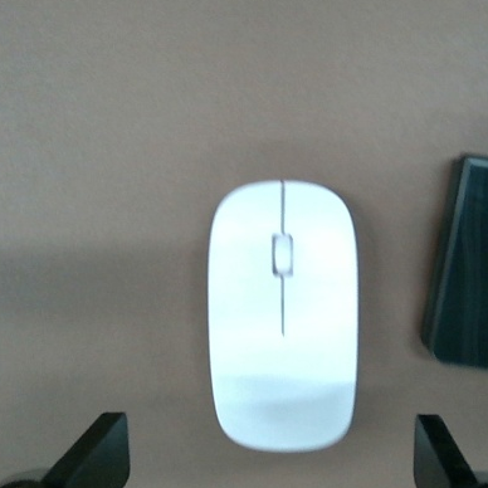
Q1. Shift needed to aim at the mouse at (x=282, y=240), excluding any forward motion? Write numbers in words.
A1. Right by zero centimetres and up by seven centimetres

Q2. How far away along the pointing direction is the mouse from the gripper fingertips? Write numbers in words.
A2. Two centimetres

